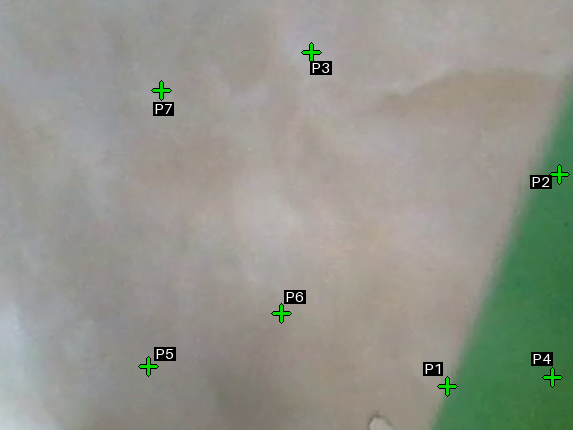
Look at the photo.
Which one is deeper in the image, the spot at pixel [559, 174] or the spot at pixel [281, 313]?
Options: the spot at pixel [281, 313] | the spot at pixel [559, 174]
the spot at pixel [281, 313]
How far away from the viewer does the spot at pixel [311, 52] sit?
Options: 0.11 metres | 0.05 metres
0.11 metres
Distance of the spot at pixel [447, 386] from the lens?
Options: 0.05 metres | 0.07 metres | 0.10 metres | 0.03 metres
0.10 metres
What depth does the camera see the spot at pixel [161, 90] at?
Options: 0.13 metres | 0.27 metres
0.13 metres
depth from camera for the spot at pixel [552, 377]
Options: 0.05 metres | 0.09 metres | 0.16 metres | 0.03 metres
0.09 metres
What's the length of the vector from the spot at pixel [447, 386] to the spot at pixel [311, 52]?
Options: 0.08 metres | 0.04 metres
0.04 metres
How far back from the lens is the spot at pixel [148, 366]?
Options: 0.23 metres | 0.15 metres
0.15 metres
